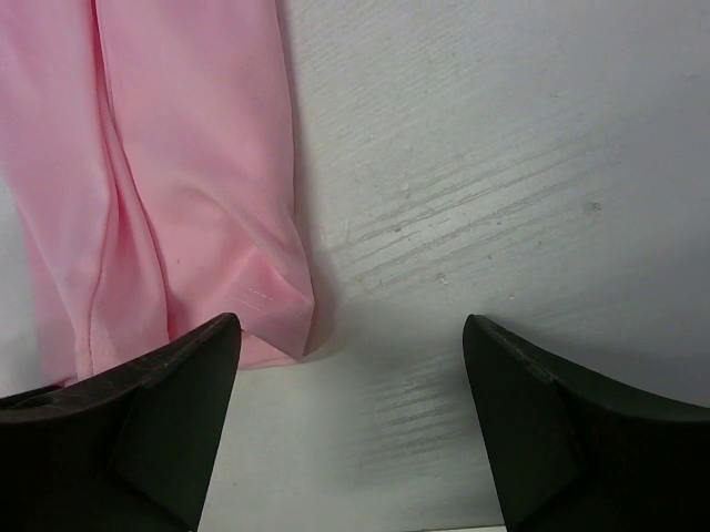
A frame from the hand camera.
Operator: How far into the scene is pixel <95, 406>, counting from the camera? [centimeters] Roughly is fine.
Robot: About 7 cm
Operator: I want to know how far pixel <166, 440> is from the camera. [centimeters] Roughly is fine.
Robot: About 9 cm
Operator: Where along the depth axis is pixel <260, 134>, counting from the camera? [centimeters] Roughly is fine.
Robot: About 18 cm
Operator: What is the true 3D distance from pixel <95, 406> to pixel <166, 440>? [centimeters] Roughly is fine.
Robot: About 3 cm
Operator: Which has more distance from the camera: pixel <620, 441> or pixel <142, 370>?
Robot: Pixel <142, 370>
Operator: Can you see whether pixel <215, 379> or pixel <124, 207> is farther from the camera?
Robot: Pixel <124, 207>
